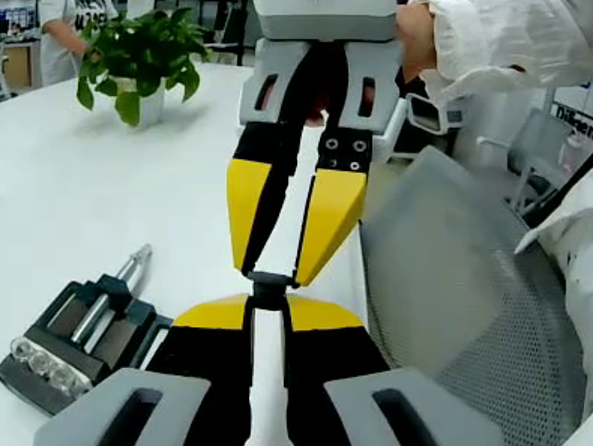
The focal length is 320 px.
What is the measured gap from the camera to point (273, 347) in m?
0.294

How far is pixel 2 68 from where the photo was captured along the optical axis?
1.765 metres

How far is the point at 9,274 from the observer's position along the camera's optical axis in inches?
10.26

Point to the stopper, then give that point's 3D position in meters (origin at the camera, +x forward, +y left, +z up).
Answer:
(267,287), at (0.127, 0.011, -0.026)

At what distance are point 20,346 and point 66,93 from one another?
1.122 metres

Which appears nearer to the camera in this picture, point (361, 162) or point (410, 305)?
point (361, 162)

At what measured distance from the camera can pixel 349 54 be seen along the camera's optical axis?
0.149 m

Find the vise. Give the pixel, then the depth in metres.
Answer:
(75,335), 0.206 metres

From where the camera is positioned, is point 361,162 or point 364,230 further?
point 364,230

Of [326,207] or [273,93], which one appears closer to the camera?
[326,207]

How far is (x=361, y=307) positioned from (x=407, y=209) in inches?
5.67

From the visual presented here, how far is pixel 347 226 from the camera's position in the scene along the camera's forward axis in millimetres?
130

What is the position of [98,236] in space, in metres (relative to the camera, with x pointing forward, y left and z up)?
(0.362, 0.259, -0.028)

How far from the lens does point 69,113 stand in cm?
71.4

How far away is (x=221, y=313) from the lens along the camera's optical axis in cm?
10.0

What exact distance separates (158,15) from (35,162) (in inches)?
18.03

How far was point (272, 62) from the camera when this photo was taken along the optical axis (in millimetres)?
158

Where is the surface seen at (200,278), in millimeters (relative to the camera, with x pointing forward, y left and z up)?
(351, 108, -67)

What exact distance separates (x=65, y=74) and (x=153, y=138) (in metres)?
1.131
